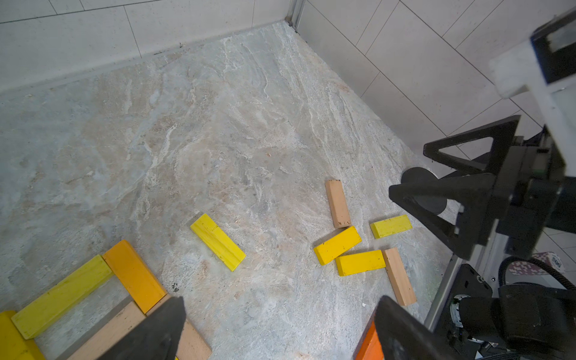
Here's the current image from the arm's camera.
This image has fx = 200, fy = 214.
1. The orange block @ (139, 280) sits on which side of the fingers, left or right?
left
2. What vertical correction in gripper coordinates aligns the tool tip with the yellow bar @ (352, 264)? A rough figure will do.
down 18 centimetres
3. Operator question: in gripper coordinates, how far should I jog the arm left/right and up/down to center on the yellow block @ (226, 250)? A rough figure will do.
left 8 centimetres, then down 12 centimetres
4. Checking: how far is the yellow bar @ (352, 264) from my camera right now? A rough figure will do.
approximately 34 centimetres
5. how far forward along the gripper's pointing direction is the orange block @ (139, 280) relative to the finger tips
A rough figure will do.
approximately 11 centimetres
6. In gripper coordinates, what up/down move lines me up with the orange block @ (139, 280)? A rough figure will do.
down 12 centimetres
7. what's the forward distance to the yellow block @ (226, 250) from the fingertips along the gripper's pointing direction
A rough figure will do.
approximately 16 centimetres
